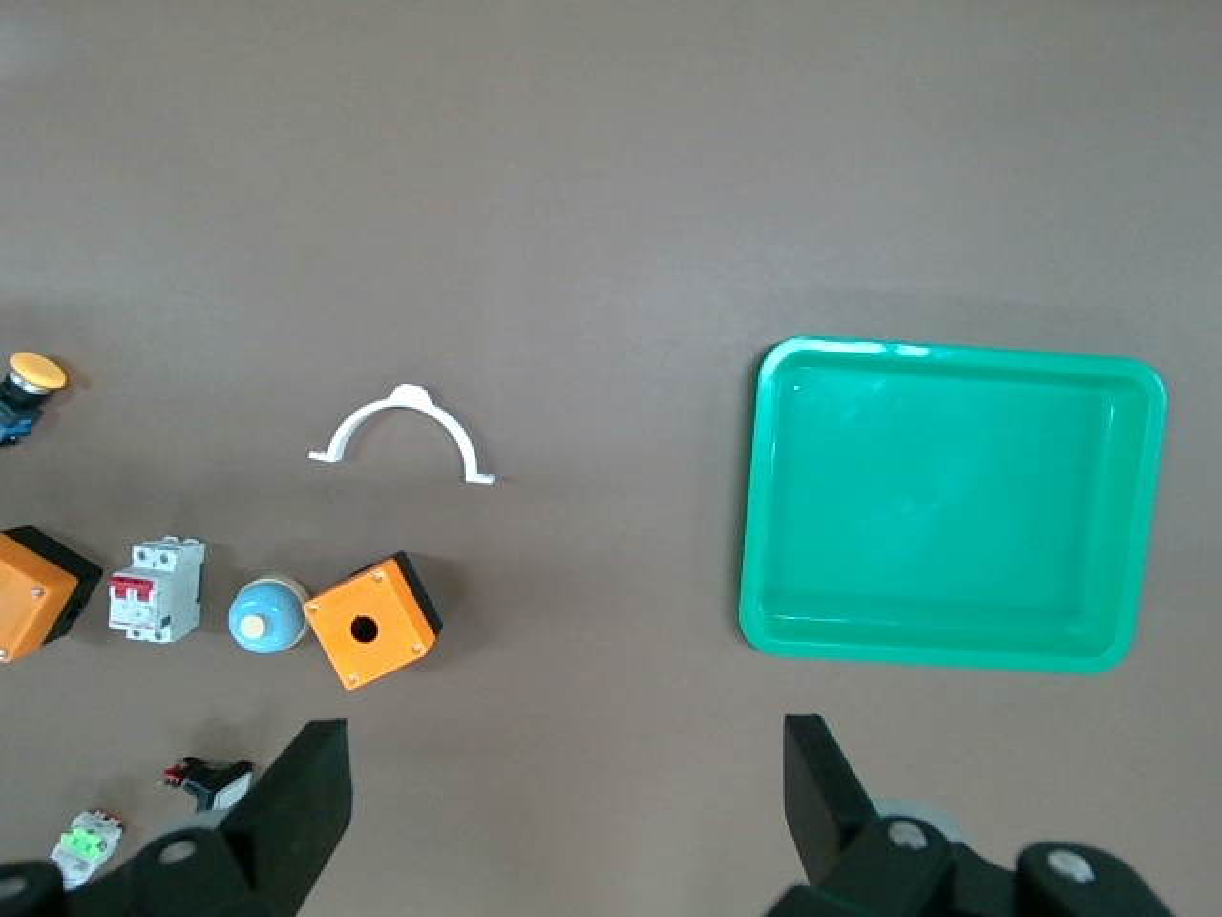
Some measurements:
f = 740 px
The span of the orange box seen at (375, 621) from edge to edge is 8.7 centimeters.
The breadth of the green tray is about 32.9 centimeters.
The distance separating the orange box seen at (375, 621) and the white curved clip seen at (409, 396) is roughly 18.2 centimeters.
